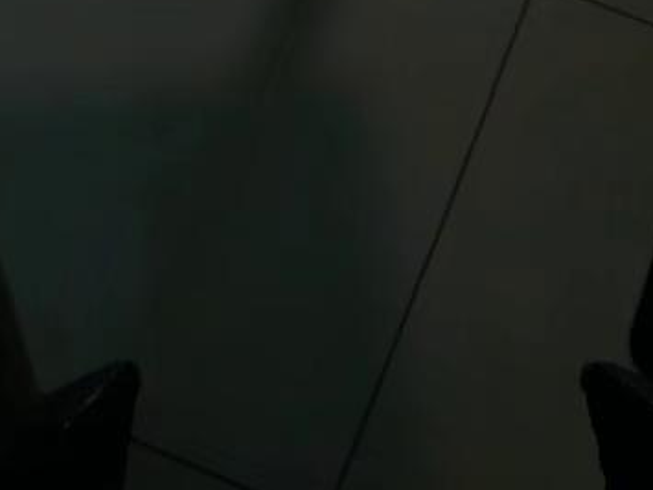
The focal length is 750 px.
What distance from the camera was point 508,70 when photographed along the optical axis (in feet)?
2.542

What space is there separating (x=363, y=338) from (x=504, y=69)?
0.315 metres

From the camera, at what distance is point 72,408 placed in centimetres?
8.9

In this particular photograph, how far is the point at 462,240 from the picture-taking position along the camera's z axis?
71.8 centimetres

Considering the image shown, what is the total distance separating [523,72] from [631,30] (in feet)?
0.421

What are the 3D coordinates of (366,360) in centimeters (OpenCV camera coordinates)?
(3.6, 10.4, 67.1)

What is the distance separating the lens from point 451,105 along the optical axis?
0.759 m

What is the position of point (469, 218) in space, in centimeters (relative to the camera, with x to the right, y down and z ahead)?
(13.7, -2.5, 72.6)

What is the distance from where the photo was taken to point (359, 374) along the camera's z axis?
2.186ft

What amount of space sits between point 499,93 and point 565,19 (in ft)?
0.367

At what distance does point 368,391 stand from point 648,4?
0.501 m

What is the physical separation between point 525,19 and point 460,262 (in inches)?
10.73

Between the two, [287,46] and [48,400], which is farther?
[287,46]

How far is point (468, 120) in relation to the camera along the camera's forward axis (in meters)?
0.756

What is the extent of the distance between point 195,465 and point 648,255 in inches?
18.41

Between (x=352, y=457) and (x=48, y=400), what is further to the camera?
(x=352, y=457)

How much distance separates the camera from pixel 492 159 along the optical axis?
746 millimetres

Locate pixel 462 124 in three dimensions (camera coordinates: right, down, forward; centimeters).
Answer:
(13.4, -11.8, 75.4)

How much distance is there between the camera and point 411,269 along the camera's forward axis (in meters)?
0.703

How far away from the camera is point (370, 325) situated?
0.682m
